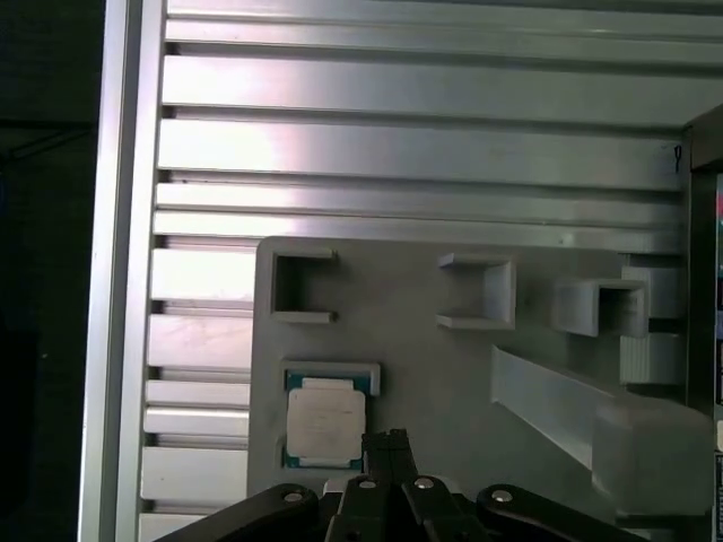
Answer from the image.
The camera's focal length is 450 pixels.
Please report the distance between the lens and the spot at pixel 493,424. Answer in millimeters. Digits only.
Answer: 263
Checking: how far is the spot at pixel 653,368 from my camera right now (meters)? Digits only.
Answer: 0.271
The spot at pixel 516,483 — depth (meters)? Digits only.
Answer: 0.262
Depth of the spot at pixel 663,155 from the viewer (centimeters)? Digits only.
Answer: 27.5
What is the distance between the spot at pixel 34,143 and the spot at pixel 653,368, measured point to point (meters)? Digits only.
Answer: 1.254
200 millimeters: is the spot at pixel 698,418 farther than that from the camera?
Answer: No.
